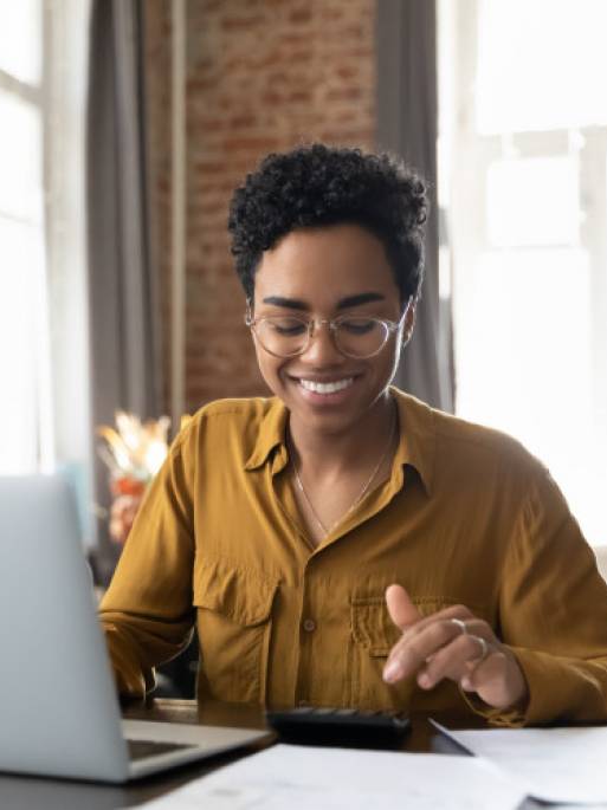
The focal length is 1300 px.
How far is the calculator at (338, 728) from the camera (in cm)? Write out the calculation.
Endpoints: (266, 723), (411, 730)
True span ≈ 13.3 cm
Span in pixels = √((411 − 266)² + (730 − 723)²) = 145 px
Distance from the camera = focal length × true span / span in pixels = 1300 × 13.3 / 145 = 119.2 cm
